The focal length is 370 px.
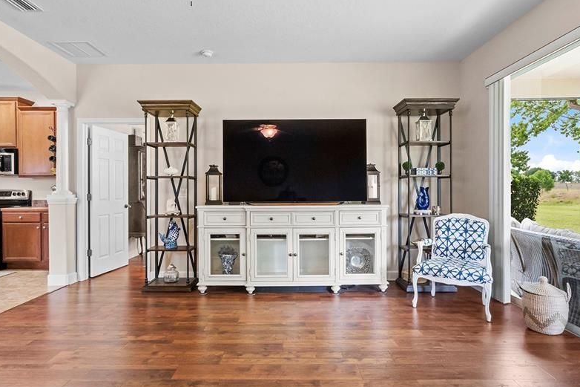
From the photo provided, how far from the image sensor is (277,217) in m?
4.05

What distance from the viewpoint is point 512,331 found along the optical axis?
2942mm

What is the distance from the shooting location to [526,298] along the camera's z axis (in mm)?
2973

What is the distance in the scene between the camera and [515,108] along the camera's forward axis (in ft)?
12.4

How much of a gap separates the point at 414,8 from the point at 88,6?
2.76 m

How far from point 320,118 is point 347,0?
5.41 ft

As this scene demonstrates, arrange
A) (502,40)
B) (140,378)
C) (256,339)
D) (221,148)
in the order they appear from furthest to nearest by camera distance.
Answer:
(221,148)
(502,40)
(256,339)
(140,378)

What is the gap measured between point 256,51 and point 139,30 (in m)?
1.22

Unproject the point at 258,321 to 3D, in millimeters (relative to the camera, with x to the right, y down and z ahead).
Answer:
(-272, 1101, 3205)

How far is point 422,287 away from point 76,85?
4.83 meters

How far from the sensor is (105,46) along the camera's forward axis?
155 inches

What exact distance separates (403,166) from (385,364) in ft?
7.77

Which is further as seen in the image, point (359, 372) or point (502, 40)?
point (502, 40)

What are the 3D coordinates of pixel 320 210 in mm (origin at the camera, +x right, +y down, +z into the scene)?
(338, 183, 4029)

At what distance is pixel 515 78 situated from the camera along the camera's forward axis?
363 cm

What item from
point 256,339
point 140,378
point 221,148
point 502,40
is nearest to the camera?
point 140,378

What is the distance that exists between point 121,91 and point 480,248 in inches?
177

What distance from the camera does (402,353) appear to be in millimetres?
2559

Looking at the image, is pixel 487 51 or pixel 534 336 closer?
pixel 534 336

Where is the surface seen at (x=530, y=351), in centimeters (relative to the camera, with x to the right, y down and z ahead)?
(169, 110, 258)

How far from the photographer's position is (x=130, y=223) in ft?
21.0

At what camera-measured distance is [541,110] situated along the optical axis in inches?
147
